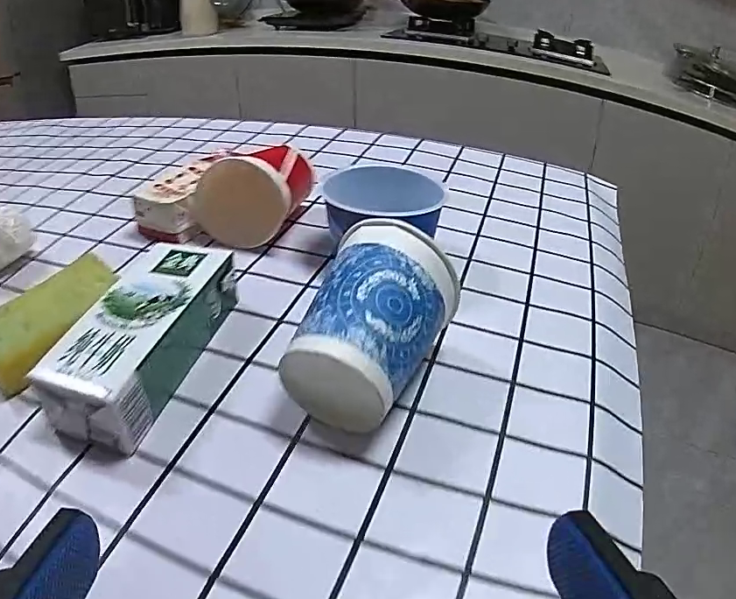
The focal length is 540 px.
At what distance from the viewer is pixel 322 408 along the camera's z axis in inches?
9.07

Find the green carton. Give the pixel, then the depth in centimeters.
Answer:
(133, 351), 22.9 centimeters

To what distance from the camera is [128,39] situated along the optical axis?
1871 millimetres

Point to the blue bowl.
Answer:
(384, 204)

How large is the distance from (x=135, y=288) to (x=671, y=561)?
1295mm

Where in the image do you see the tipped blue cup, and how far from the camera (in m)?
[374, 334], 0.226 m

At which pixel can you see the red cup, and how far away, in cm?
(255,198), 35.7 cm

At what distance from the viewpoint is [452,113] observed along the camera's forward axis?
1.571 meters

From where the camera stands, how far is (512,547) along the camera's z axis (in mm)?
198

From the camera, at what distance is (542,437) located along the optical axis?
0.247 metres

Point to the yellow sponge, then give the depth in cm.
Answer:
(45,320), 27.3 cm

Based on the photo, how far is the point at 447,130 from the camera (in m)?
1.610

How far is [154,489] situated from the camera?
0.692ft

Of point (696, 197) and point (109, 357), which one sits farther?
point (696, 197)

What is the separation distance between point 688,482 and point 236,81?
1.878 meters

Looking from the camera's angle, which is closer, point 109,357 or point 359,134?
point 109,357

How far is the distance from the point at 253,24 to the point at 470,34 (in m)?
0.849

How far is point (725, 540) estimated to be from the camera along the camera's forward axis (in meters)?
1.052

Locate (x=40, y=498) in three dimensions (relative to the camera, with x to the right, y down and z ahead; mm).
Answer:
(-149, 88, 199)

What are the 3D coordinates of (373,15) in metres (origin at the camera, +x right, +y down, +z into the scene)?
(0.043, -1.166, 1.984)

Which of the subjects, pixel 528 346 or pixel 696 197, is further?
pixel 696 197

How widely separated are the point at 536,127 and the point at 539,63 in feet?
0.649
